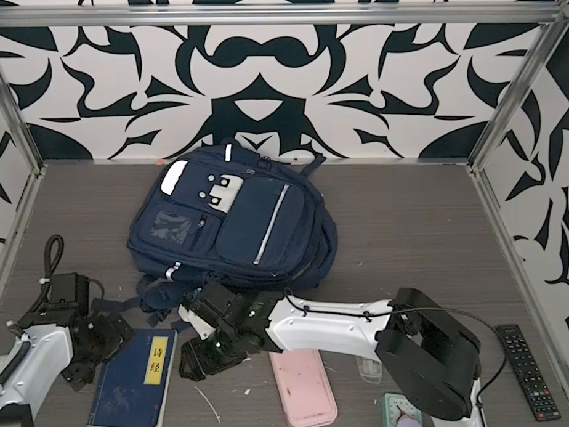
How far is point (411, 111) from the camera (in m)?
1.201
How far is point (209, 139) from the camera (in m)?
1.230
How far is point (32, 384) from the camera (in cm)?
51.1
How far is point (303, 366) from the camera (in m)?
0.866
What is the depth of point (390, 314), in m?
0.536
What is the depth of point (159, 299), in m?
0.953
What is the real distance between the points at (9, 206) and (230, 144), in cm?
58.3
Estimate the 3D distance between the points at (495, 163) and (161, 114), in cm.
89.3
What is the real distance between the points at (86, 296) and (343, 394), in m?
0.483
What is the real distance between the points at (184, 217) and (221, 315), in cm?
40.6
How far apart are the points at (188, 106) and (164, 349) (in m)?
0.582
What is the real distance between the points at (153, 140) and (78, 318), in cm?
67.2
